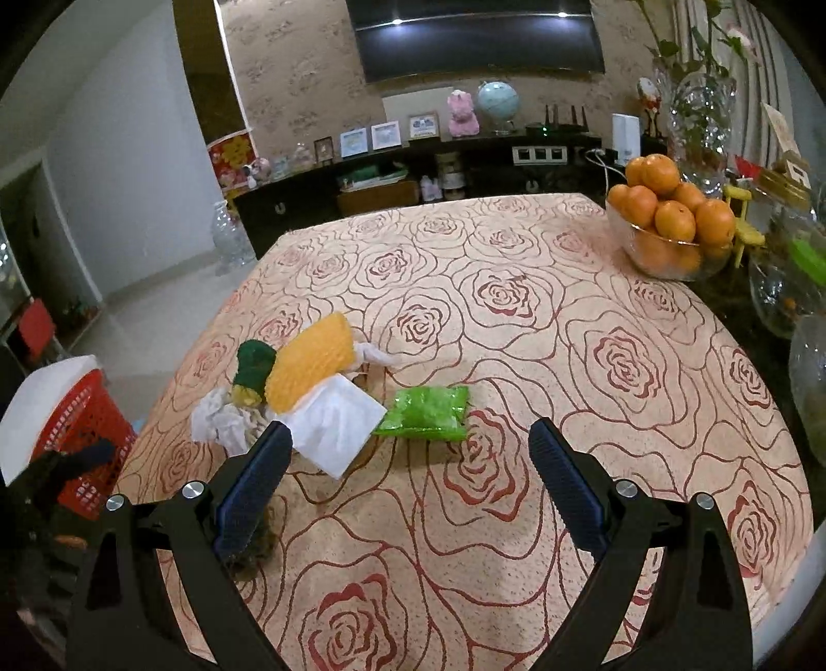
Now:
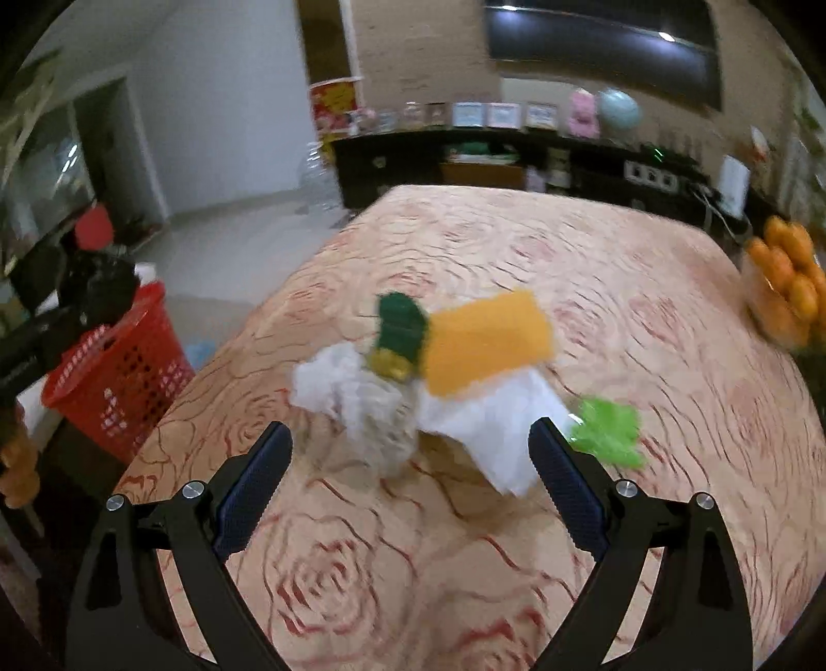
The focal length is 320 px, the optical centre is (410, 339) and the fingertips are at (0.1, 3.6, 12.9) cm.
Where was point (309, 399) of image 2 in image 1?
[199, 435]
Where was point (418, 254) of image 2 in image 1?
[290, 297]
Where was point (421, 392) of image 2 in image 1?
[269, 412]
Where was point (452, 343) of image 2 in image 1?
[284, 370]
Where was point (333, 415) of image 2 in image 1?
[217, 441]
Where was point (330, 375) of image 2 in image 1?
[207, 413]
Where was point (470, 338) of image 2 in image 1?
[295, 363]
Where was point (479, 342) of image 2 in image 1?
[300, 365]
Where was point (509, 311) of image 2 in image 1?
[324, 334]
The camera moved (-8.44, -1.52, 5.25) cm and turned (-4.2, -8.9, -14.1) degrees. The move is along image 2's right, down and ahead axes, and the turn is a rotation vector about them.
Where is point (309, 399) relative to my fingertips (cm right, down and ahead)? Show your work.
Match in image 1: (199, 435)
Lens distortion: too large to triangulate
Estimated depth ≈ 17.9 cm
Right of the camera ≈ -5.9 cm
Down from the camera ≈ 3.6 cm
Offset = (right, down, depth) - fingertips = (-5.9, 3.6, 17.9) - (0.1, 3.6, 12.9) = (-6.0, 0.0, 5.0) cm
If I closed now, would that point be between the fingertips? no
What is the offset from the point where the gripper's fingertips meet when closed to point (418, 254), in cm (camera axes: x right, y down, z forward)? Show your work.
Match in image 1: (290, 297)
Lens distortion: too large to triangulate
Estimated depth ≈ 36.1 cm
Right of the camera ≈ 1.0 cm
Down from the camera ≈ -9.9 cm
Offset = (right, down, depth) - fingertips = (1.0, -9.9, 36.1) - (0.1, 3.6, 12.9) = (0.9, -13.5, 23.2) cm
If I closed now, would that point be between the fingertips? no
